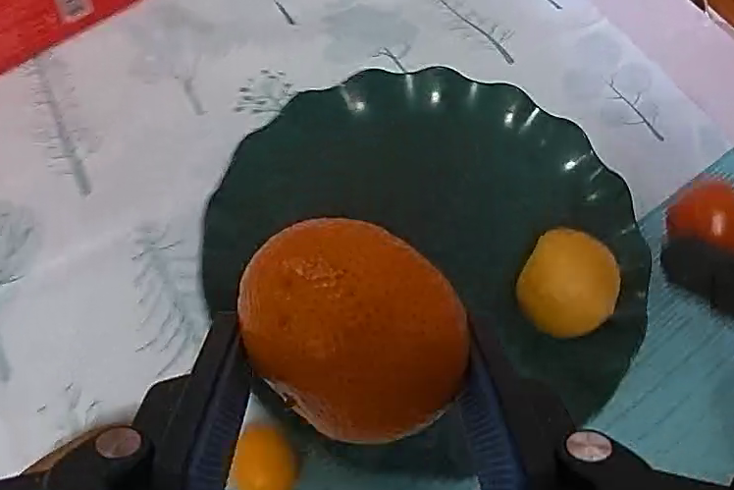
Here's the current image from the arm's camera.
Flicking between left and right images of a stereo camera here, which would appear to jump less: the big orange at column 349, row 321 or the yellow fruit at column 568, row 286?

the yellow fruit

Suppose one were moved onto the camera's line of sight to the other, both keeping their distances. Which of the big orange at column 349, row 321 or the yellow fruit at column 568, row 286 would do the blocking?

the big orange

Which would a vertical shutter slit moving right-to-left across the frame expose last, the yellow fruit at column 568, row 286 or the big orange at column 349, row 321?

the big orange

